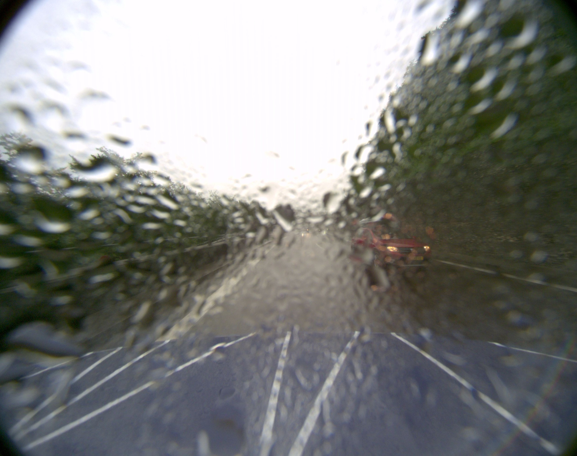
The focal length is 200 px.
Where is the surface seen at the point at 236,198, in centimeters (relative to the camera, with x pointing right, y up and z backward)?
(-1808, 1084, -6915)

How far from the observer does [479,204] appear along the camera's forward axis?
350 inches

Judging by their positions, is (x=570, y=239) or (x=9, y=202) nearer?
(x=570, y=239)

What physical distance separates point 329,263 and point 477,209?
22.8ft

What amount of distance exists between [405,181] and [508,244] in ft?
33.1

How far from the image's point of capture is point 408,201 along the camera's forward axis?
15.0m

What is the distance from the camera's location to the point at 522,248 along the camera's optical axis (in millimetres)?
6834

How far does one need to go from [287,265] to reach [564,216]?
29.5 ft

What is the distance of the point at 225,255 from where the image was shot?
10060 millimetres

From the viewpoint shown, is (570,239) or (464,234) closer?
(570,239)

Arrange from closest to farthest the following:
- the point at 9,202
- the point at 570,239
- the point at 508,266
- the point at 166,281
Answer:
the point at 166,281
the point at 570,239
the point at 508,266
the point at 9,202

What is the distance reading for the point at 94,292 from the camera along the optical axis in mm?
3419

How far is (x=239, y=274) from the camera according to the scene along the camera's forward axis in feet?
24.5

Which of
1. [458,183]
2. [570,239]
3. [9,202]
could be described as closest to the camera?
[570,239]

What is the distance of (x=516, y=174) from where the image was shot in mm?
7667

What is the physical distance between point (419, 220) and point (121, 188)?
102 ft

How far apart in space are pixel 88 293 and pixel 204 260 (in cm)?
439

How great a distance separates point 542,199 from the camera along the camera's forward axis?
21.8 ft

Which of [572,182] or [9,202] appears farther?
[9,202]

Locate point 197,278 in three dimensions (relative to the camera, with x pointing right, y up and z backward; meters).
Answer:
(-2.93, -1.52, -6.42)

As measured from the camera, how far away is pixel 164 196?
42.8 meters

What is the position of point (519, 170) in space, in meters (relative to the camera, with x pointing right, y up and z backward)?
(8.62, 2.23, -7.62)

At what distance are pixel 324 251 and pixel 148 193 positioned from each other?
95.2 ft
